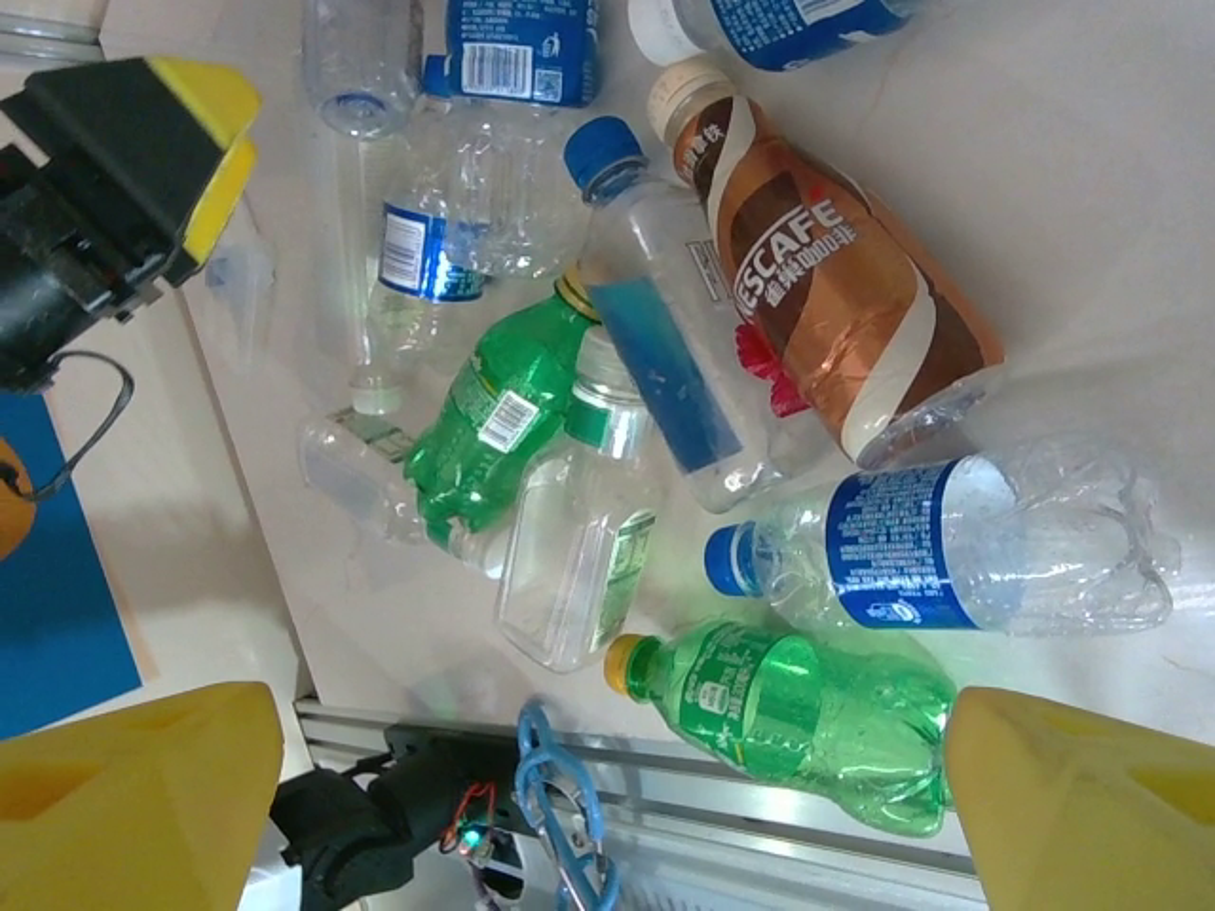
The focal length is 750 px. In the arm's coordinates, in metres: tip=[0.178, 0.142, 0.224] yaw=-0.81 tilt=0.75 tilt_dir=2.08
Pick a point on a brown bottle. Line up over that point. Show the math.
Brown bottle: pixel (876, 333)
Where the gripper would land: (1044, 419)
Error right in the image ≈ -0.035 m
Error up in the image ≈ 0.031 m
Image right, in the arm's axes = (cos(yaw), sin(yaw)) = (cos(-0.81), sin(-0.81)) = (0.689, -0.724)
Image up, in the arm's axes = (-sin(yaw), cos(yaw)) = (0.724, 0.689)
Move = error right × image right + error up × image up = -0.035 × (0.689, -0.724) + 0.031 × (0.724, 0.689) = (-0.002, 0.047) m
Target = tip + move = (0.178, 0.142) + (-0.002, 0.047) = (0.176, 0.189) m
Distance to move = √((-0.002)² + 0.047²) = 0.047 m
Lined up to begin with (within 0.02 m)? 0.047 ≥ 0.02, so no
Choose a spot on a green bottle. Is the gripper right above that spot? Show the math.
Green bottle: pixel (507, 399)
Where the gripper would land: (1044, 419)
Error right in the image ≈ -0.209 m
Error up in the image ≈ -0.016 m, ignoring height (the point only appears above the landing spot because of the viewpoint)
Image right, in the arm's axes = (cos(yaw), sin(yaw)) = (cos(-0.81), sin(-0.81)) = (0.689, -0.724)
Image up, in the arm's axes = (-sin(yaw), cos(yaw)) = (0.724, 0.689)
Move = error right × image right + error up × image up = -0.209 × (0.689, -0.724) + (-0.016) × (0.724, 0.689) = (-0.156, 0.140) m
Target = tip + move = (0.178, 0.142) + (-0.156, 0.140) = (0.022, 0.282) m
Distance to move = √((-0.156)² + 0.140²) = 0.210 m
Lined up (within 0.02 m)? 0.210 ≥ 0.02, so no
